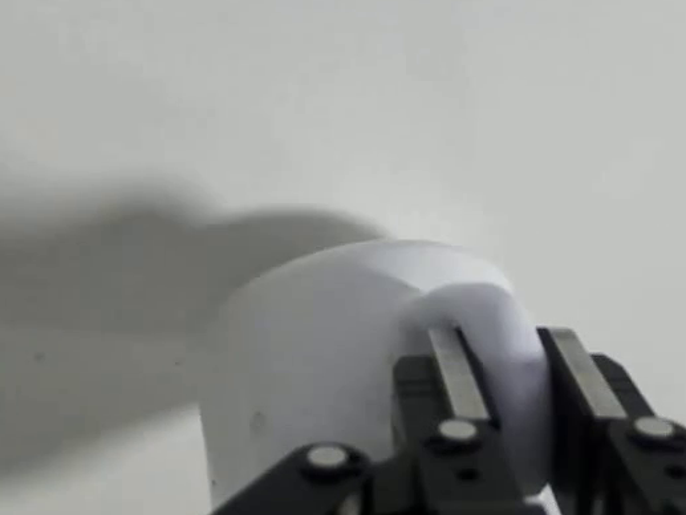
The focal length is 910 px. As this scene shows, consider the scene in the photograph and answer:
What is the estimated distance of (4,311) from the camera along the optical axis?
0.22 meters

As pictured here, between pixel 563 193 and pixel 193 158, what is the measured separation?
100 millimetres

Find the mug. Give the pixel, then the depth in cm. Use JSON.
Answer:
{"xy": [295, 370], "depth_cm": 17.6}

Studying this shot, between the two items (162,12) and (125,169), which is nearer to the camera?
(162,12)

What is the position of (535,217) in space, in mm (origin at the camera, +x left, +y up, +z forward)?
(-51, 11, 243)

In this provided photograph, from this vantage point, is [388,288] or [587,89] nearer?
[388,288]

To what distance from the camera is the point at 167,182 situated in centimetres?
19.5

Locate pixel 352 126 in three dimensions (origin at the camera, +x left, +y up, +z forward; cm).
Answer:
(-0.2, 2.8, 19.6)

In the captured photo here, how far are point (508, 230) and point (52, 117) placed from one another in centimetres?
12.5

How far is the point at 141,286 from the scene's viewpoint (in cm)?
22.3

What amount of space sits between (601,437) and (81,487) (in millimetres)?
218

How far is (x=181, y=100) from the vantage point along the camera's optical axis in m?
0.18

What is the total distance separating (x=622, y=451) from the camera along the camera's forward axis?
12.4 cm

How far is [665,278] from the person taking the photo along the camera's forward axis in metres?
0.29

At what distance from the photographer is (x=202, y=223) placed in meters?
0.21

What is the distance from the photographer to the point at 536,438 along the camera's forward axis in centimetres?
15.8

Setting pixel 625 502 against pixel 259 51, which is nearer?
pixel 625 502

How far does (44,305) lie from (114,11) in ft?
0.29
